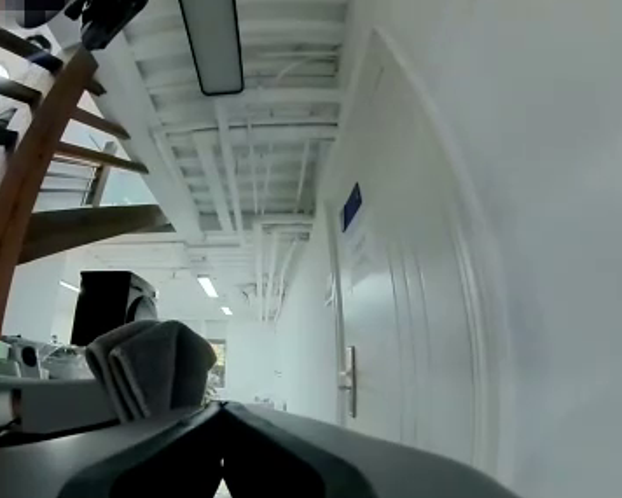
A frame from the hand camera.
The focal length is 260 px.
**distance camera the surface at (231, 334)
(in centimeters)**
455 centimeters.

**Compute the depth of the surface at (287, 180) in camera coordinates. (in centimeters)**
236 centimeters.

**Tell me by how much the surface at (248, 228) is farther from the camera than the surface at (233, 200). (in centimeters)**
56 centimeters.

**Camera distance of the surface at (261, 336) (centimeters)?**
466 centimeters.

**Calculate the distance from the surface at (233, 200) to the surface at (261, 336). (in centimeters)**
325 centimeters.

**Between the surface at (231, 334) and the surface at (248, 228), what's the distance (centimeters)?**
271 centimeters.

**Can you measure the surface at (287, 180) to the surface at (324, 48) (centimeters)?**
117 centimeters.

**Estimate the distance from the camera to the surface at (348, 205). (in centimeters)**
144 centimeters.

